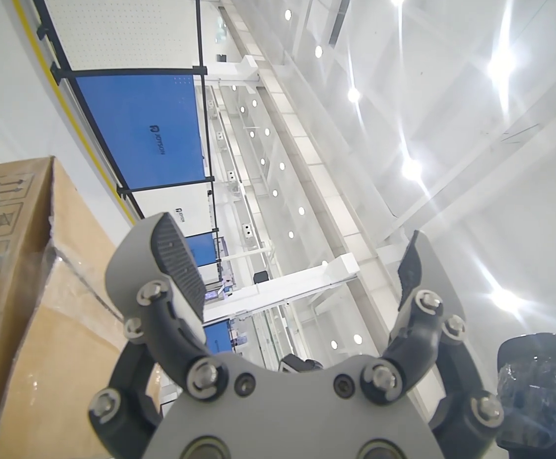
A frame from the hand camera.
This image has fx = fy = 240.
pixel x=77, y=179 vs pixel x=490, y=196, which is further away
pixel x=490, y=196
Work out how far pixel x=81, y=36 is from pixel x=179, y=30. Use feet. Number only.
2.3
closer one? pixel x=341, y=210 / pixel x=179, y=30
pixel x=179, y=30
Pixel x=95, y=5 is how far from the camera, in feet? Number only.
4.8
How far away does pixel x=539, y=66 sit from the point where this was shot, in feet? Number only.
8.0
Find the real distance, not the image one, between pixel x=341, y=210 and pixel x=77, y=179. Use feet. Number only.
17.2
